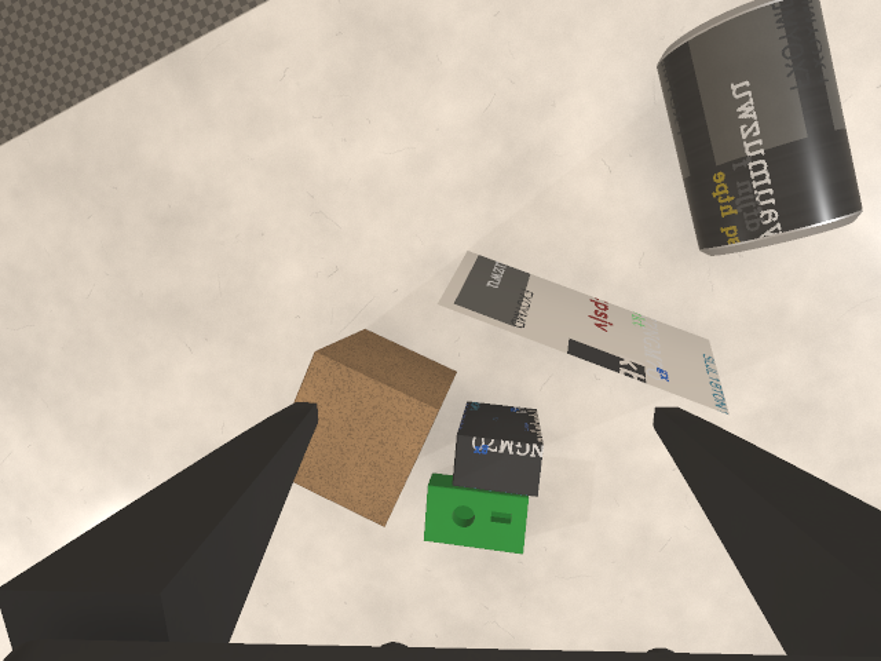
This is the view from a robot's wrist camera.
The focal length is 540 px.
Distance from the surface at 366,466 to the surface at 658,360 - 16.7 centimeters
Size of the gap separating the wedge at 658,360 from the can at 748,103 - 5.0 centimeters
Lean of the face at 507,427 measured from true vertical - 0 deg
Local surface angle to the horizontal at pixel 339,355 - 89 deg
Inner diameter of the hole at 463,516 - 1.4 centimeters
